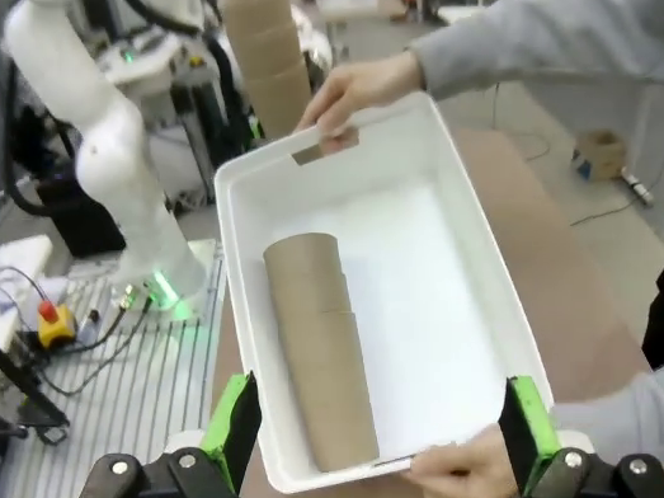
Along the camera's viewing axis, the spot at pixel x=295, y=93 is five hundred seventy-three millimetres out.
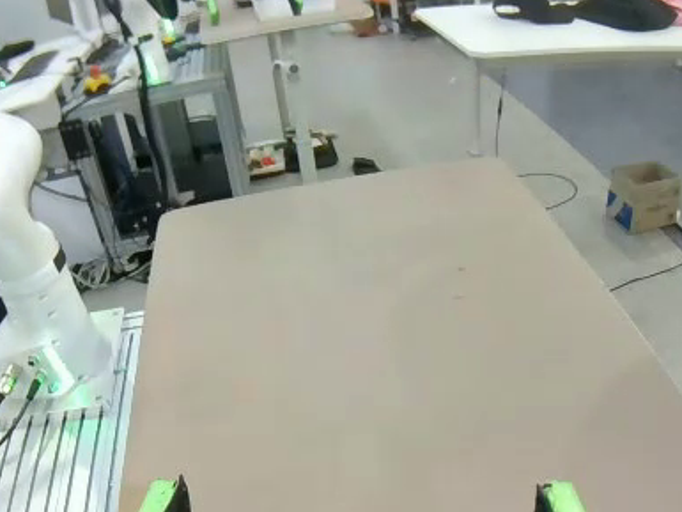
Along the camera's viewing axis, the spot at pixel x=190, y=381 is seven hundred fourteen millimetres out.
